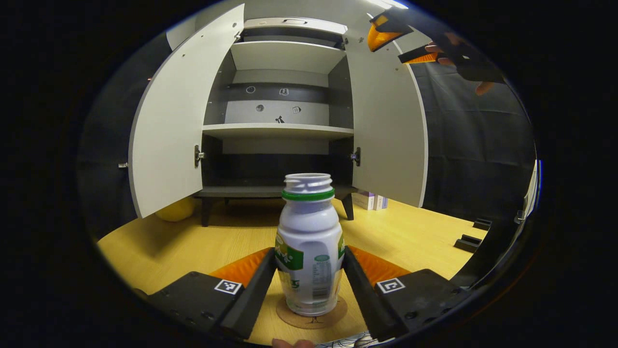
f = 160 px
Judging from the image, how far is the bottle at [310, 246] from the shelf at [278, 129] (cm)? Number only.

39.4

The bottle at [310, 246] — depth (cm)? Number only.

9.8

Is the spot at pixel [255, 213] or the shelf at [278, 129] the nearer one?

shelf at [278, 129]

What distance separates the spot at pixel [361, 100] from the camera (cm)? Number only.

39.9

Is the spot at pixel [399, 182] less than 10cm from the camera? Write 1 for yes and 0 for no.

0

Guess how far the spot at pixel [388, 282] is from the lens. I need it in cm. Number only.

6.3

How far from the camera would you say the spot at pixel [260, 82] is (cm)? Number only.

60.2

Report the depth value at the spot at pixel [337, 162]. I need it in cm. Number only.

58.8

